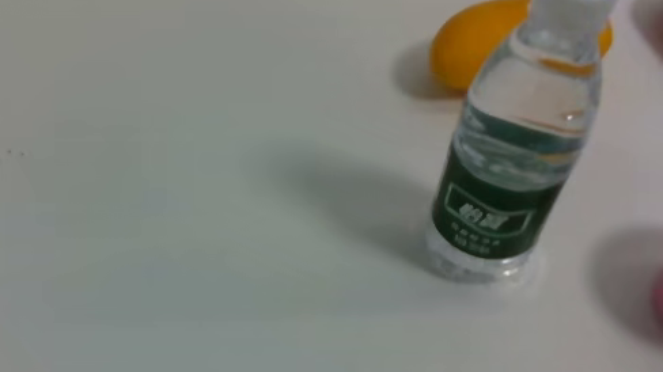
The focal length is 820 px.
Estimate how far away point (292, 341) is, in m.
0.431
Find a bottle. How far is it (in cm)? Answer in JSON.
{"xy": [531, 103], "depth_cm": 36.9}
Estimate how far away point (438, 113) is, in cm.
55.2
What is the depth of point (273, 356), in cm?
42.5
